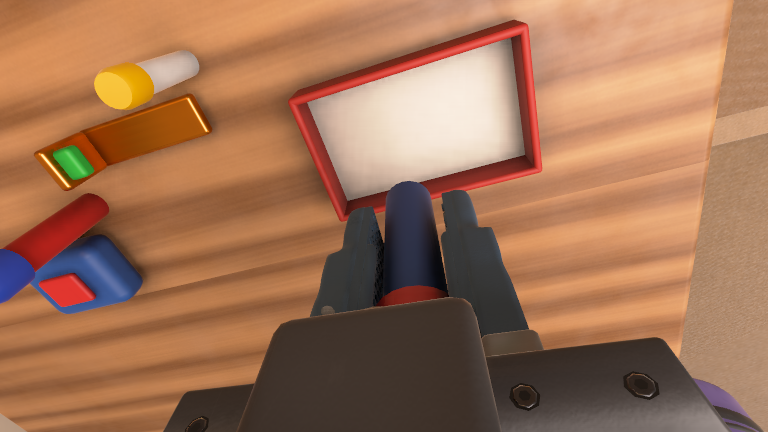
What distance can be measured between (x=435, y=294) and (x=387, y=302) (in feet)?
0.046

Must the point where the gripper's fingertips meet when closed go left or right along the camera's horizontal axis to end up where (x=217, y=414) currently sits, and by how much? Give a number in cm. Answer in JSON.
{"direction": "left", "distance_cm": 4.5}

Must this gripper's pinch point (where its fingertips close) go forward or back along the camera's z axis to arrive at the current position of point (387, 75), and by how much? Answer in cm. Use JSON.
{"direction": "forward", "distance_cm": 5.3}

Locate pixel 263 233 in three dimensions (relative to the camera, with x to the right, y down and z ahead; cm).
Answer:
(-9.8, 1.4, 30.3)

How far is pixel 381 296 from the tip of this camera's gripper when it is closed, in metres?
0.035

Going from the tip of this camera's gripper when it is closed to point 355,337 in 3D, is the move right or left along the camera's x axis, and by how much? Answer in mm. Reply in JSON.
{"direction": "left", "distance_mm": 16}

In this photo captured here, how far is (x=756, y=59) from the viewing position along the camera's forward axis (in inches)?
41.77

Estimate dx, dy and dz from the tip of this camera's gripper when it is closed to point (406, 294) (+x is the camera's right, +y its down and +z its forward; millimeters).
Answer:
(-6, 18, -51)

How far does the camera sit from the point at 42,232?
24.5cm

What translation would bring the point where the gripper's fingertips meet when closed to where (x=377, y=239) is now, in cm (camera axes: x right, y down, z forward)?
(-1.5, 0.5, -0.8)

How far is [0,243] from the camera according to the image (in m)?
0.317

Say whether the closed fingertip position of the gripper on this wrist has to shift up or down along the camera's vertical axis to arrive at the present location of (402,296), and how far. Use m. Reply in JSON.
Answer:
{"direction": "down", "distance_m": 0.018}

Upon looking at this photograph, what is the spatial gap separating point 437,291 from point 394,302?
13 mm

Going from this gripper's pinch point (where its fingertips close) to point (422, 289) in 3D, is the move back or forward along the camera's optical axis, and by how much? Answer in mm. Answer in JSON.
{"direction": "back", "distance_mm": 50}

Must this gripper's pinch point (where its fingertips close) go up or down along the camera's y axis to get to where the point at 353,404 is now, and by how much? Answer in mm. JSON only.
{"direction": "down", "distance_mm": 17}

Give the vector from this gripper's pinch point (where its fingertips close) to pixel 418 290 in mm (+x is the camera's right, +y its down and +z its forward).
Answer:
(-2, 17, -50)

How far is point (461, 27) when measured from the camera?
220 mm

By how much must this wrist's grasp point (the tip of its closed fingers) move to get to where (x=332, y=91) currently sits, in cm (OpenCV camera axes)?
(-4.2, -7.7, 5.8)

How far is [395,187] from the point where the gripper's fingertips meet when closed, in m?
0.025
